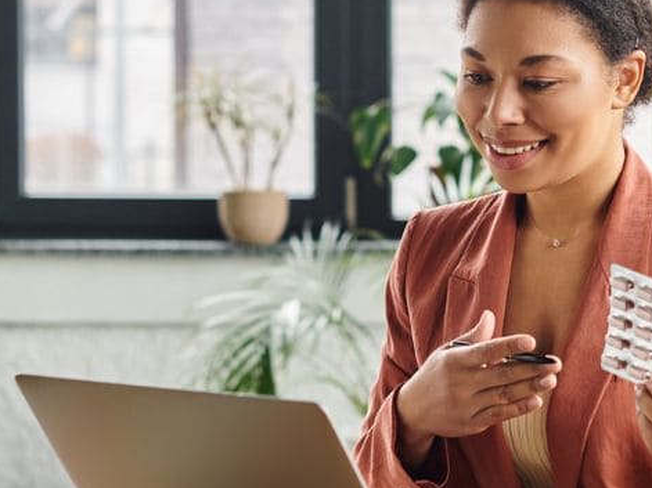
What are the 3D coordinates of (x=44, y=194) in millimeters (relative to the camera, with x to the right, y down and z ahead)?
(-649, -116, 4305)

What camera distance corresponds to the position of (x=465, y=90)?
2.03m

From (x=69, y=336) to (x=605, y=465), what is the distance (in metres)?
2.42

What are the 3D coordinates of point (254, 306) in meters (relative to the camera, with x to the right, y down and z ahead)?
(-0.14, 0.13, 3.74)

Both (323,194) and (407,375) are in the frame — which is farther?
(323,194)

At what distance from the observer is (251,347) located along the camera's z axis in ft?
12.2

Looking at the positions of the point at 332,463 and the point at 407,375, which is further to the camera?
the point at 407,375

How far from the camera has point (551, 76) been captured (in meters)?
1.98

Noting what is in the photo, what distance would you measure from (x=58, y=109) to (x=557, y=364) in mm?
2819

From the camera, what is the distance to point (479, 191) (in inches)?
149

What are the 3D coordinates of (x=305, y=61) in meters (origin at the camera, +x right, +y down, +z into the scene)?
(-0.05, -0.42, 4.25)

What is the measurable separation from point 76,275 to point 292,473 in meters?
2.74

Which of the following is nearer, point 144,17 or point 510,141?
point 510,141

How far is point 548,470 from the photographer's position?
1.94 m

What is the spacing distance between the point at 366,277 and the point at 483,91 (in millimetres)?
2033

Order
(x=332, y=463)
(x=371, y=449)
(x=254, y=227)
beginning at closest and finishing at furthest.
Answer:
(x=332, y=463) < (x=371, y=449) < (x=254, y=227)

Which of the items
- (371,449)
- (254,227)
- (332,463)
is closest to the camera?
(332,463)

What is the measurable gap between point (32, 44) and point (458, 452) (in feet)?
8.44

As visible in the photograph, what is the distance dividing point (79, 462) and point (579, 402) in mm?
551

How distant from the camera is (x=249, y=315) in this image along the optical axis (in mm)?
3897

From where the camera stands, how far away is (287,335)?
3.58 m

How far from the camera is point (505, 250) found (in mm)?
2046

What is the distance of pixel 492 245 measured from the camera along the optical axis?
6.76 ft
